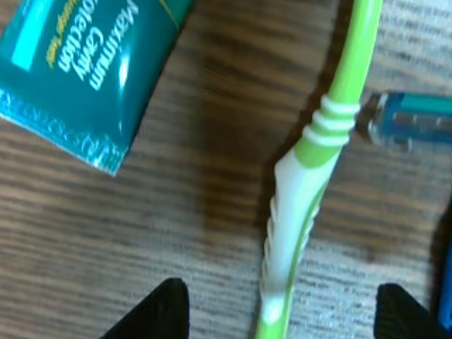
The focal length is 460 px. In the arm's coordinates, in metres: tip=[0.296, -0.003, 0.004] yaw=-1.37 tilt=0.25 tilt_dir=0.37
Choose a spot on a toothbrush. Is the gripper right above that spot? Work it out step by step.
Toothbrush: at (304, 170)
Spot straight below the gripper: (283, 276)
Offset right in the picture ~ 0.005 m
Offset up in the picture ~ 0.028 m
Picture right, in the arm's axes = (cos(yaw), sin(yaw)) = (cos(-1.37), sin(-1.37)) = (0.199, -0.980)
Picture up, in the arm's axes = (-sin(yaw), cos(yaw)) = (0.980, 0.199)
Move = offset right * picture right + offset up * picture up = 0.005 * (0.199, -0.980) + 0.028 * (0.980, 0.199) = (0.028, 0.001) m
New position = tip + move = (0.296, -0.003) + (0.028, 0.001) = (0.324, -0.002) m
Length of the move = sqrt(0.028**2 + 0.001**2) = 0.028 m
Lined up (within 0.02 m)? 0.028 >= 0.02, so no
